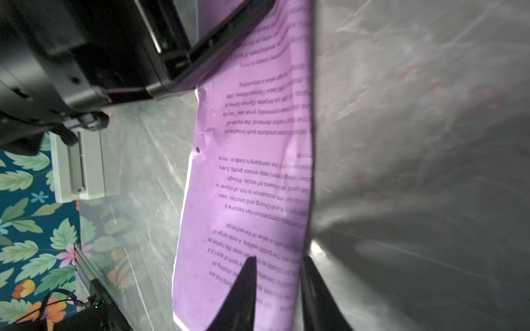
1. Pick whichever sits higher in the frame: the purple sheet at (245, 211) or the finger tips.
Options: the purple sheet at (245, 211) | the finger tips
the purple sheet at (245, 211)
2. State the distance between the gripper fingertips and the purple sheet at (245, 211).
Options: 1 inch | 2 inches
2 inches
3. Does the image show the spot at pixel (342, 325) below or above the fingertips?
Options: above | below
below
